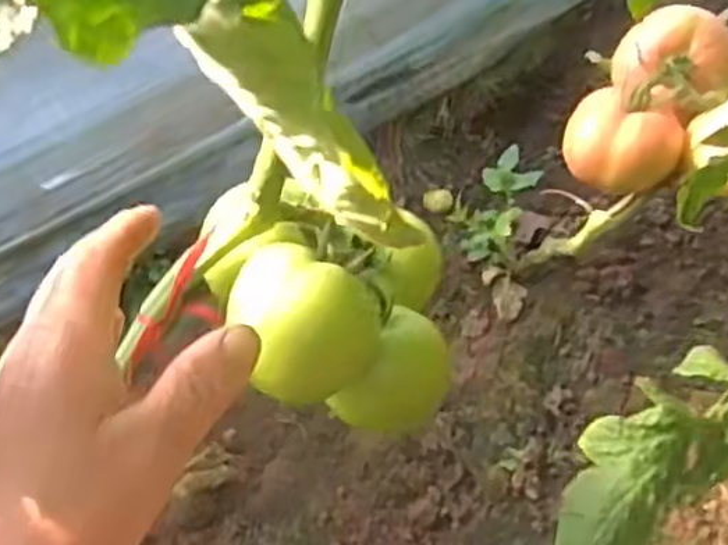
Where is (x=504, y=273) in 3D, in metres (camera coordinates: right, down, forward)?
(0.146, 0.001, 0.948)

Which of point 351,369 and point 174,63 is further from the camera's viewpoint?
point 174,63

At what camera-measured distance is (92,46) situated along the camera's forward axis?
7.0 cm

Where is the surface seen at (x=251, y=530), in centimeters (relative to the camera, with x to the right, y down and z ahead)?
(-10.0, 22.9, 80.9)

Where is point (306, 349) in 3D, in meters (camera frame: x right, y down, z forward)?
(-0.026, 0.035, 0.414)

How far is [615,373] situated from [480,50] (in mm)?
378

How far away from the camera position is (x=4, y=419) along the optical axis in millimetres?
267

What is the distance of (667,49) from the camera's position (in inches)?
25.06

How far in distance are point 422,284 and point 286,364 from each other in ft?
0.471

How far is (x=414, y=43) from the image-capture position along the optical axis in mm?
959

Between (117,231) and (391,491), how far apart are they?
0.576 m

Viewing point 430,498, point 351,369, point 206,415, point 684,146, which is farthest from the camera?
point 430,498

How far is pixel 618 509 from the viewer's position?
40.2cm

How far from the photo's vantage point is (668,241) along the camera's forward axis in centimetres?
98.4

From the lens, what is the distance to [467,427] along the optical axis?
33.96 inches

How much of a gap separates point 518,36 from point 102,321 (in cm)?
81.7

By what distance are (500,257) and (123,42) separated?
877 mm

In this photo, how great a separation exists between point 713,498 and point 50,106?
692mm

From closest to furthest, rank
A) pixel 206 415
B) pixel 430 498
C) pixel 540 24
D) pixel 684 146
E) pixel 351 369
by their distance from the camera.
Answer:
pixel 206 415, pixel 351 369, pixel 684 146, pixel 430 498, pixel 540 24

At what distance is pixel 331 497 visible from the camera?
2.721 ft

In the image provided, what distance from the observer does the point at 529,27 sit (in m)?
1.028

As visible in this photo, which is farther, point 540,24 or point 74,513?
point 540,24
